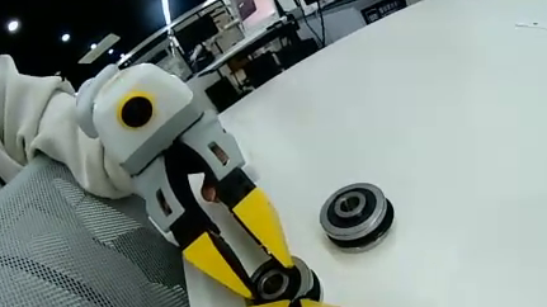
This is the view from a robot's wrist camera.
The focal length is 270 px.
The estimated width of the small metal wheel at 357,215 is 1.6 inches.
